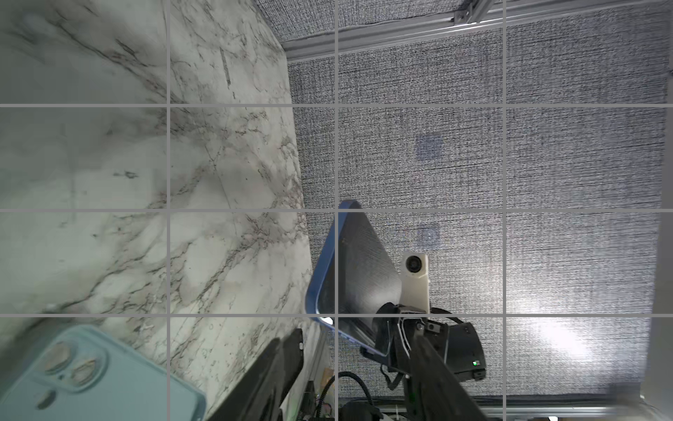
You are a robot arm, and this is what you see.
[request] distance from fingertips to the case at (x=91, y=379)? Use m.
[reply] The straight-line distance between the gripper tips and the case at (x=91, y=379) is 0.165 m.
